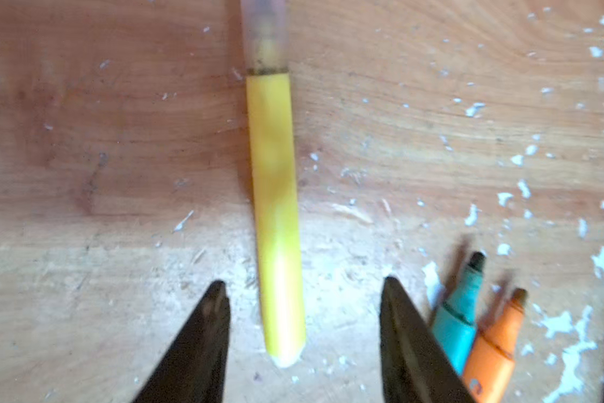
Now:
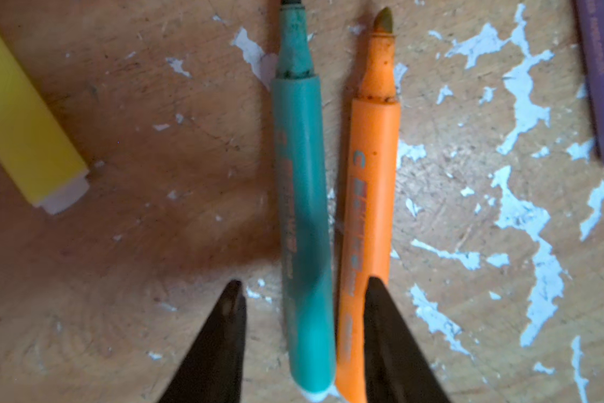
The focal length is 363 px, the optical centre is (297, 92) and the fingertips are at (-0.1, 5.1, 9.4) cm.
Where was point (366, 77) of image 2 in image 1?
[496, 328]
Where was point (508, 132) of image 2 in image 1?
[553, 389]
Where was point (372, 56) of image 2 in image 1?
[506, 318]
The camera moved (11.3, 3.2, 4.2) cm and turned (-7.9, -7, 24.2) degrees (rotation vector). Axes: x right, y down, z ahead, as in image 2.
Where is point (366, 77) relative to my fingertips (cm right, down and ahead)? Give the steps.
In image 1: (496, 328)
Lens distortion: small
With the camera's turn undone = (496, 328) rotated by (7.9, 7, -24.2) degrees = (616, 170)
Disparity in x = 616 - 366 = 250 px
Pixels from centre = 616 - 297 = 319 px
Depth = (focal length * move right - pixels from centre * move ahead) / disparity = (363 * 11.3 - 319 * 4.2) / 250 = (4101.9 - 1339.8) / 250 = 2762.1 / 250 = 11.0 cm
Right of the camera = (x - centre x) * depth / focal length = (366 - 297) * 11.0 / 363 = 2.1 cm
Down from the camera = (y - centre y) * depth / focal length = (77 - 92) * 11.0 / 363 = -0.5 cm
From the fingertips = (right, down, depth) - fingertips = (2.1, -0.5, 11.0) - (-0.1, 5.1, 9.4) = (2.2, -5.6, 1.6) cm
Between the fingers? no
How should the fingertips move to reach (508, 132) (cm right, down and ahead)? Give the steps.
In image 1: (553, 389)
Lens distortion: small
With the camera's turn undone = (553, 389) rotated by (7.9, 7, -24.2) degrees = (697, 204)
Disparity in x = 697 - 508 = 189 px
Pixels from centre = 697 - 297 = 400 px
Depth = (focal length * move right - pixels from centre * move ahead) / disparity = (363 * 11.3 - 400 * 4.2) / 189 = (4101.9 - 1680) / 189 = 2421.9 / 189 = 12.8 cm
Right of the camera = (x - centre x) * depth / focal length = (508 - 297) * 12.8 / 363 = 7.4 cm
Down from the camera = (y - centre y) * depth / focal length = (132 - 92) * 12.8 / 363 = 1.4 cm
From the fingertips = (right, down, depth) - fingertips = (7.4, 1.4, 12.8) - (-0.1, 5.1, 9.4) = (7.5, -3.7, 3.4) cm
Between the fingers? no
